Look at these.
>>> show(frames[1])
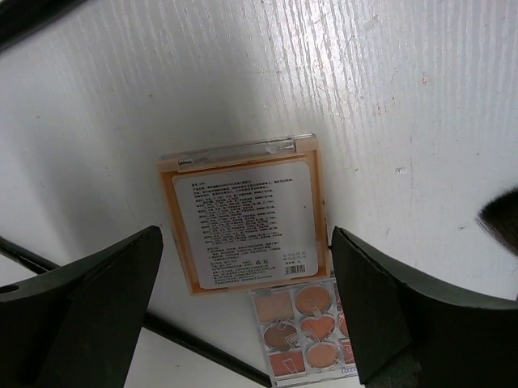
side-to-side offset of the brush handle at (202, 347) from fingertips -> 27 millimetres to the left
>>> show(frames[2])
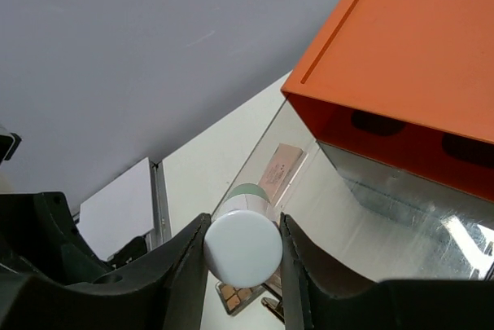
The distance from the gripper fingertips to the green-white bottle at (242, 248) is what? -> 31 millimetres
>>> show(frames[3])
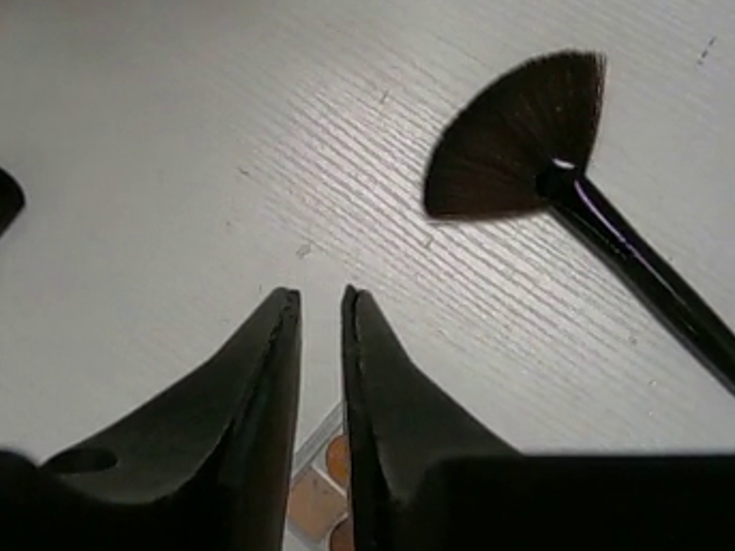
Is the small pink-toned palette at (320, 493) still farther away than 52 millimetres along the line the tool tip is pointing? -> no
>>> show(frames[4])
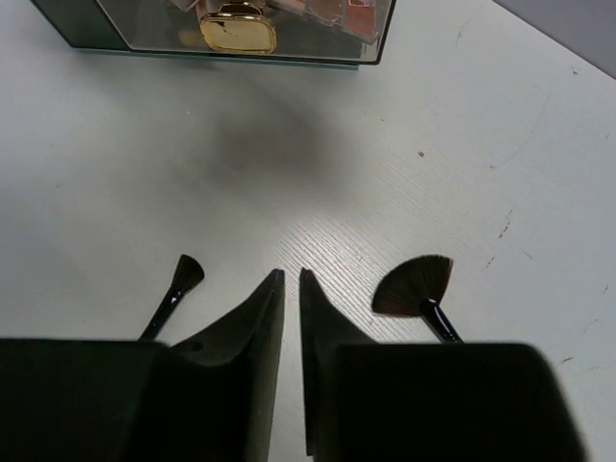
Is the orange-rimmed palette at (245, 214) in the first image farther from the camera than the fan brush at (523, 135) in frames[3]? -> no
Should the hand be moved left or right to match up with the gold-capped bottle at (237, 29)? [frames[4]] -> left
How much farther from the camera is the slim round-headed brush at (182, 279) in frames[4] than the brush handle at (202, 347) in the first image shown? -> 166 millimetres
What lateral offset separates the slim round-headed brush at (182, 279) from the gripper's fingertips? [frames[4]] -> 112 millimetres to the left
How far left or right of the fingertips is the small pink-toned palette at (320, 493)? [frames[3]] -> 7 millimetres to the left
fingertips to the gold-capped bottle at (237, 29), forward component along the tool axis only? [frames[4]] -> 126 millimetres
